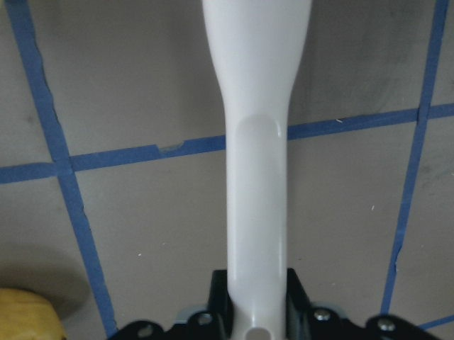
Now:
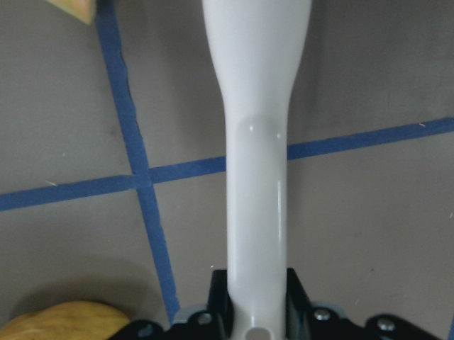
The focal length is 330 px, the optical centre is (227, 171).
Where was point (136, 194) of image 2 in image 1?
[57, 182]
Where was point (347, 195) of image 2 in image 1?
hidden
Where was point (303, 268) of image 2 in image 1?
hidden
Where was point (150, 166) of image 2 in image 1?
[70, 153]
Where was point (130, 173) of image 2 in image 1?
[50, 161]
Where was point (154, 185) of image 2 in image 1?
[76, 173]
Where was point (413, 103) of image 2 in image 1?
[327, 101]
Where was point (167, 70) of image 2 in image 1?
[83, 60]
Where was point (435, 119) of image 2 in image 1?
[349, 116]
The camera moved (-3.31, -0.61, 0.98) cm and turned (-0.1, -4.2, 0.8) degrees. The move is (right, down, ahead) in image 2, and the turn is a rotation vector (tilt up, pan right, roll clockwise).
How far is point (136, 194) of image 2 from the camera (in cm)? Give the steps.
Same point in image 1: (57, 182)
Lens distortion: small
Without the rotation = (57, 182) rotated by (0.1, 4.2, -0.8) degrees = (87, 183)
Parallax in x = 87 − 136 = -49 px
Pixels from centre = 87 − 227 = -140 px
Depth = (focal length × move right − pixels from centre × move ahead) ÷ parallax = (330 × (-3.31) − (-140) × 0.98) ÷ (-49) = (-1092.3 − (-137.2)) ÷ (-49) = -955.1 ÷ (-49) = 19.5 cm
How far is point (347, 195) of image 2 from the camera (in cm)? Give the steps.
Same point in image 1: hidden, so can't triangulate
Estimated depth ≈ 22.1 cm
